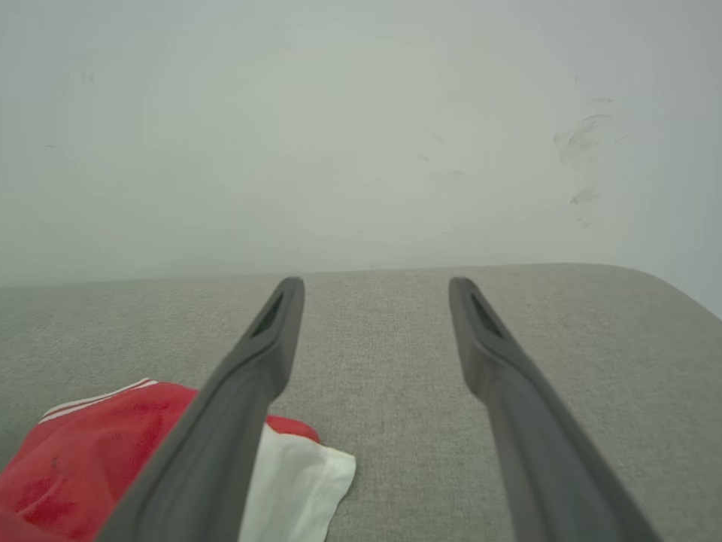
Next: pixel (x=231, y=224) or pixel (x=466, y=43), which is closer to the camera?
Pixel (x=466, y=43).

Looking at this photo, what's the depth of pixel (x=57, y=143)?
Around 58.9 cm.

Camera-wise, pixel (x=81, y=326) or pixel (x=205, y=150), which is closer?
Pixel (x=81, y=326).

